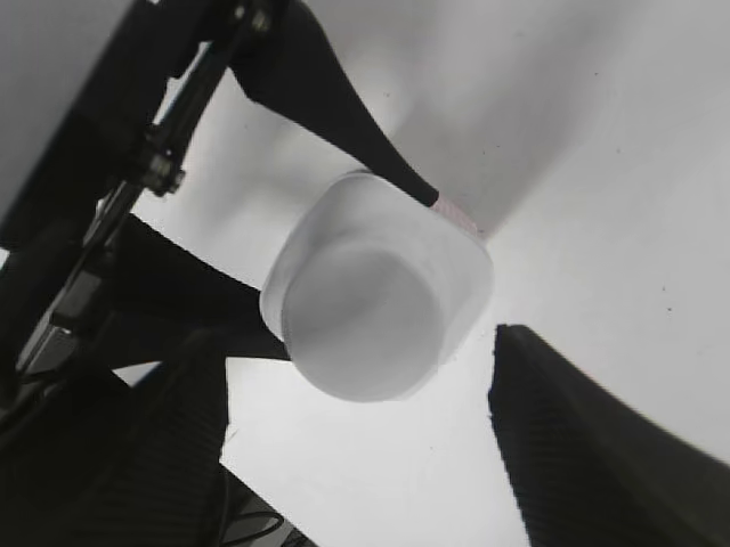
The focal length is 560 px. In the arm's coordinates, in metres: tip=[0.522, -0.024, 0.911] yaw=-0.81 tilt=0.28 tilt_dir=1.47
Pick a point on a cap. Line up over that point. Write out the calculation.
Cap: pixel (362, 321)
Where the gripper would land: (372, 344)
Gap right in the picture ≈ -0.003 m
Gap up in the picture ≈ 0.006 m
Picture right, in the arm's axes = (cos(yaw), sin(yaw)) = (cos(-0.81), sin(-0.81)) = (0.689, -0.724)
Picture up, in the arm's axes = (-sin(yaw), cos(yaw)) = (0.724, 0.689)
Move = gap right × picture right + gap up × picture up = -0.003 × (0.689, -0.724) + 0.006 × (0.724, 0.689) = (0.002, 0.006) m
Goal = tip + move = (0.522, -0.024) + (0.002, 0.006) = (0.524, -0.018) m
Distance to move = √(0.002² + 0.006²) = 0.006 m
Lined up to begin with (within 0.02 m)? 0.006 < 0.02, so yes
